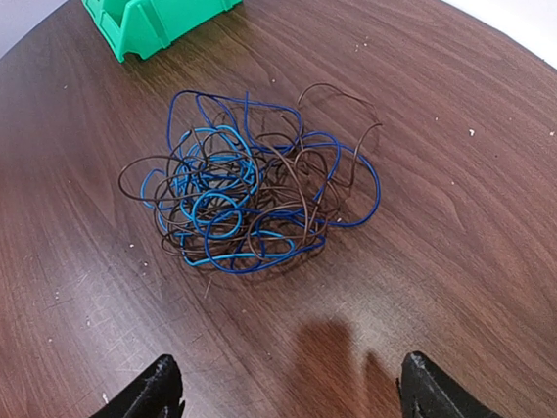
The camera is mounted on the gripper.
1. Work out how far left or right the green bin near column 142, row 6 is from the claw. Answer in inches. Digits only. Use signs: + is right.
-6.0
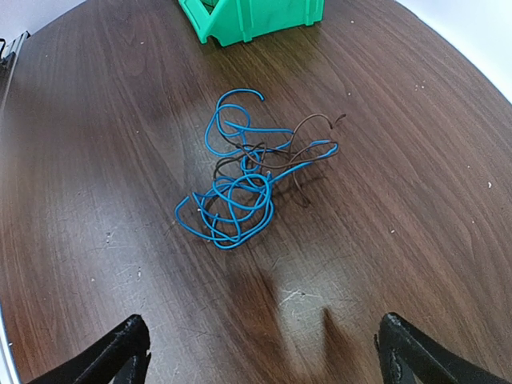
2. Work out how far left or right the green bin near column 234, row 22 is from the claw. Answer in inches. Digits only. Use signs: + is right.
-1.3
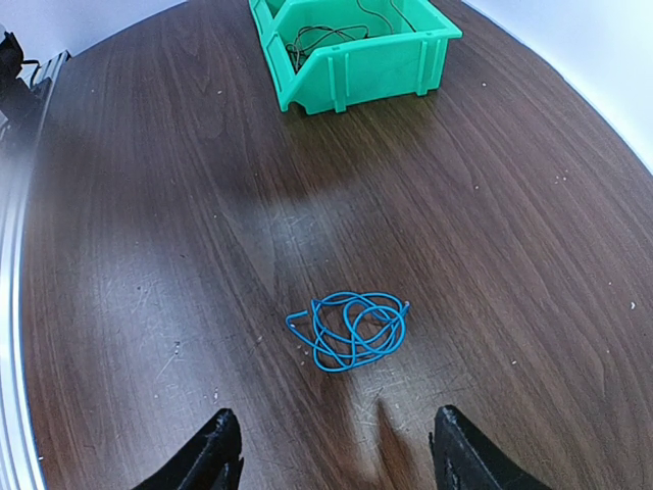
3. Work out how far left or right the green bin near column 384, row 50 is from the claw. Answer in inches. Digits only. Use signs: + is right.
1.7
